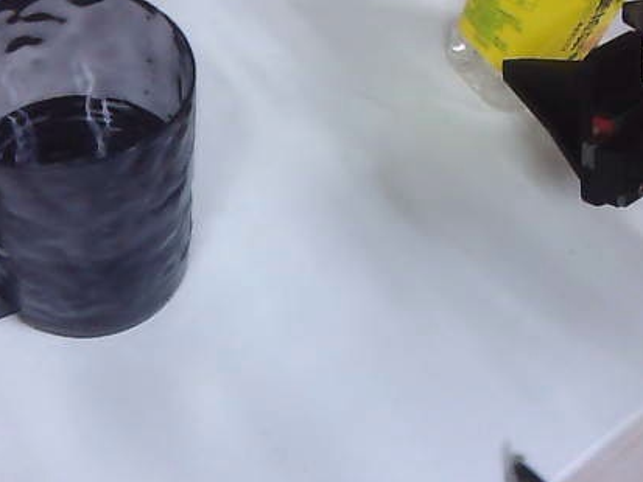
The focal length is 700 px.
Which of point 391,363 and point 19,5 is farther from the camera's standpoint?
point 391,363

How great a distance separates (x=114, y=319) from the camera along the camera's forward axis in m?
0.247

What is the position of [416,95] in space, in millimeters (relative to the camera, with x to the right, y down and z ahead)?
(47, -73, 350)

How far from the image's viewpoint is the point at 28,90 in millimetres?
236

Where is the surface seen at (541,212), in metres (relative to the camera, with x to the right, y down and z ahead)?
(0.098, -0.013, 0.319)

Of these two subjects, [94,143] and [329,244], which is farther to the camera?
[329,244]

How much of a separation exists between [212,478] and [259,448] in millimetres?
18

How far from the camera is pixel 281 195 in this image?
303mm

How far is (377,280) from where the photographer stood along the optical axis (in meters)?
0.285

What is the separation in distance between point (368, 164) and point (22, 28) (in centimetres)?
15.7

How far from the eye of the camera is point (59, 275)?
0.719 feet

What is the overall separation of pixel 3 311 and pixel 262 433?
0.100 m

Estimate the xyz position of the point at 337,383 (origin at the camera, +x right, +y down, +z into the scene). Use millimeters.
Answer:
(6, 52, 258)

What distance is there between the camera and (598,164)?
0.845ft

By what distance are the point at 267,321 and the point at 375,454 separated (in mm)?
62

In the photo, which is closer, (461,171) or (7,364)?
(7,364)

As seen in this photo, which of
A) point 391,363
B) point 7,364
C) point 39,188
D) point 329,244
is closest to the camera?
point 39,188

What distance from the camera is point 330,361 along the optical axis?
0.862 ft

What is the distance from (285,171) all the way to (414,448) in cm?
12.9

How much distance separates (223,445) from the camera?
240 mm

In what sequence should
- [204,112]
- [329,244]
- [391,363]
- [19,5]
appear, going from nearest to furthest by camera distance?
1. [19,5]
2. [391,363]
3. [329,244]
4. [204,112]

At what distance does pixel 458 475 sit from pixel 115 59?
0.183 metres

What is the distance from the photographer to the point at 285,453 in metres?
0.241
